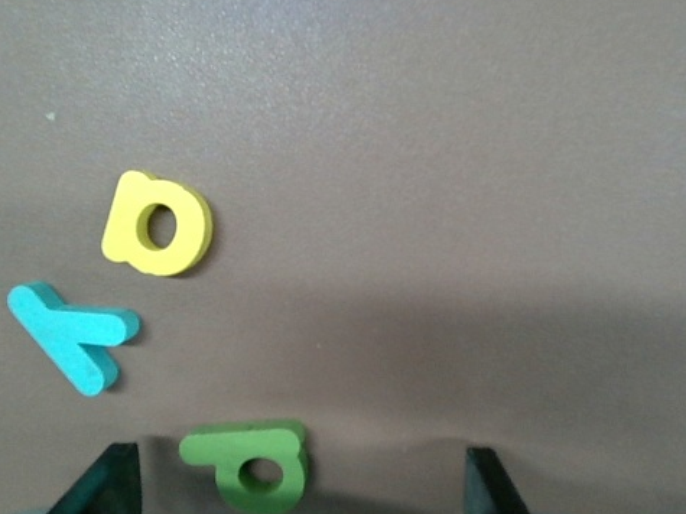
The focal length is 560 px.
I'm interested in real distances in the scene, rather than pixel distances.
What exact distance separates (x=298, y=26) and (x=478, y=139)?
0.054 m

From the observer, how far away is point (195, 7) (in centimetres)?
14.4

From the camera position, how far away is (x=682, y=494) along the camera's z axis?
147mm

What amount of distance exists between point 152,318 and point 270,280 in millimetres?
35

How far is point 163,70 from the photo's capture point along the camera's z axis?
146 millimetres

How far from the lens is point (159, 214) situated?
149 mm

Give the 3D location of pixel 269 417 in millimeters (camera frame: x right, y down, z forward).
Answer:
(-20, 44, 153)

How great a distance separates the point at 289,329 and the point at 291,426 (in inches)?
1.02

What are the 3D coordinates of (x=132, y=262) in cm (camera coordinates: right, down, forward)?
(-5.4, 0.1, 14.3)

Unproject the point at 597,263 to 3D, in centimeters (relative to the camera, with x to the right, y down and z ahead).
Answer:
(6.5, 0.2, 14.3)

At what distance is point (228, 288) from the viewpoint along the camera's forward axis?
150 millimetres

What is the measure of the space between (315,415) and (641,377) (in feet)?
0.285

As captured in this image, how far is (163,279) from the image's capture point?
151 millimetres

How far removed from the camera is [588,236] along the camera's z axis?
142 millimetres

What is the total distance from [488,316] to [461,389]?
0.021 m

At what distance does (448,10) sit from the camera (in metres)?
0.140

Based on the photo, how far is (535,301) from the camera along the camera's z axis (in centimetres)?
14.5

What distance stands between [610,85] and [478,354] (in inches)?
2.98
